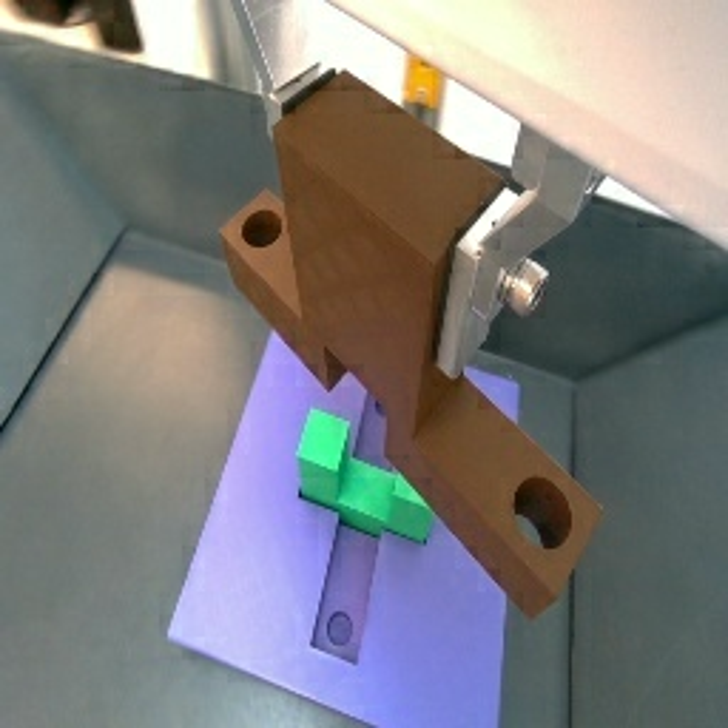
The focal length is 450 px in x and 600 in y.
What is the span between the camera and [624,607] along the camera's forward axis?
342 millimetres

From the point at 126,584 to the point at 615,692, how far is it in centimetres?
38.8

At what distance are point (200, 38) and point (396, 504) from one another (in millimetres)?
389

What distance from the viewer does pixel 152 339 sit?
1.532 ft

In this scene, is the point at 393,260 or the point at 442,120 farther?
the point at 442,120

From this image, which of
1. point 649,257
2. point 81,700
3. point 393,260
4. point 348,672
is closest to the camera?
point 393,260

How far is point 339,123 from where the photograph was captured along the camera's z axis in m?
0.130

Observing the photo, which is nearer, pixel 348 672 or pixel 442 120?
pixel 348 672

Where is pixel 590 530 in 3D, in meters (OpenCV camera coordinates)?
(0.079, 0.042, 0.149)

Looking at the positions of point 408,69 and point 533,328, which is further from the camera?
point 533,328

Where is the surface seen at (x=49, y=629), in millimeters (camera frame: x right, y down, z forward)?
(-245, 160, 352)

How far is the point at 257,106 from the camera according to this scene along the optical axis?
15.73 inches

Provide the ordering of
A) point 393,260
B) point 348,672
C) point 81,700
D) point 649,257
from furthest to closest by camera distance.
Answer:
point 649,257
point 81,700
point 348,672
point 393,260

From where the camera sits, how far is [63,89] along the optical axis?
0.432 m

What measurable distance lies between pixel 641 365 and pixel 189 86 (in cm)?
46.3

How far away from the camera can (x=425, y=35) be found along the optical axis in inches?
3.00

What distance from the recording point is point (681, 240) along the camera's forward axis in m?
0.358

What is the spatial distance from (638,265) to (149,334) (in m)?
0.474

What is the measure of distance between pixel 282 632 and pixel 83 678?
16.6 centimetres

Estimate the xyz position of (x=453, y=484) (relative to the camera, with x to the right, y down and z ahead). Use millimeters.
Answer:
(35, 33, 159)

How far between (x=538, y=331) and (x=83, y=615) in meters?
0.453

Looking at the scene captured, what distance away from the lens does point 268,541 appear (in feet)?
1.105

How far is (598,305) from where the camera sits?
1.354ft
